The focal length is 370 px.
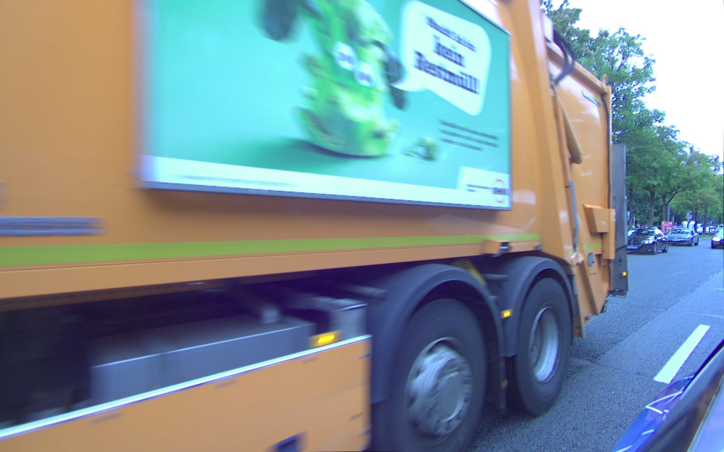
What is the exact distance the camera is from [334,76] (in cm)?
135

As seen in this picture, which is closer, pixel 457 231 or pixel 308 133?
pixel 308 133

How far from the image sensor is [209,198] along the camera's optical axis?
114cm

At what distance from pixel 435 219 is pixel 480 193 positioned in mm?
494

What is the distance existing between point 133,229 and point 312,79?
75 cm

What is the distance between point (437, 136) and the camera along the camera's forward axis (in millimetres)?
2159

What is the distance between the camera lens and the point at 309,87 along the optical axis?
4.28 ft

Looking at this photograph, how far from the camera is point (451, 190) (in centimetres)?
207

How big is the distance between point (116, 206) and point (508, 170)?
7.81 feet

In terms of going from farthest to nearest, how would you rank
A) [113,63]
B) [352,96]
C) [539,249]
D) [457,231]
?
[539,249]
[457,231]
[352,96]
[113,63]

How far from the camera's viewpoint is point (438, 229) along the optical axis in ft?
7.23

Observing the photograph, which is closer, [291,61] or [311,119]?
[291,61]

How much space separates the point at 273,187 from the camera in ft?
4.19

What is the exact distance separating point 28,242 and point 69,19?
0.63m

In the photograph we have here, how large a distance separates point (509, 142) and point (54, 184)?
8.35 ft

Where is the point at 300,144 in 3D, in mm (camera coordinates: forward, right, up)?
(1528, -231, 303)

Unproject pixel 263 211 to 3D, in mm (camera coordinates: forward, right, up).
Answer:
(1499, -377, 40)

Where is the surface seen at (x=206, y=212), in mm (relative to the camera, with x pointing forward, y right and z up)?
(1181, -477, 28)

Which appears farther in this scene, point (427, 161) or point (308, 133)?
point (427, 161)

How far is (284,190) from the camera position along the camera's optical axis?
50.3 inches

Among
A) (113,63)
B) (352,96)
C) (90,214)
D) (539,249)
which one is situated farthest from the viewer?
(539,249)

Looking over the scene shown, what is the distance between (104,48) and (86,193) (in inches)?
16.3

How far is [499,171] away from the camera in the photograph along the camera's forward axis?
2.59m
